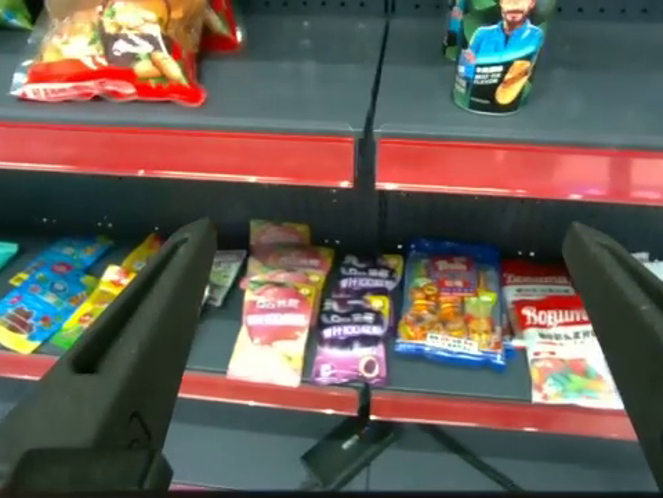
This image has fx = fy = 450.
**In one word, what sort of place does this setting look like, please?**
Store

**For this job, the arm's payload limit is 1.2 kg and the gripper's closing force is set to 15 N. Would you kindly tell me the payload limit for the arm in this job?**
The arm's payload limit is 1.2 kg.

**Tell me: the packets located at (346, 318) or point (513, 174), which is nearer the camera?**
point (513, 174)

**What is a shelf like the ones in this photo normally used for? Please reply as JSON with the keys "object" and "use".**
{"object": "shelf", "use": "storing and displaying items"}

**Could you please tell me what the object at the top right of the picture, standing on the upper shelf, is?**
A cylindrical snack can

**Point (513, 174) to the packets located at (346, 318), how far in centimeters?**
roughly 41.7 centimetres

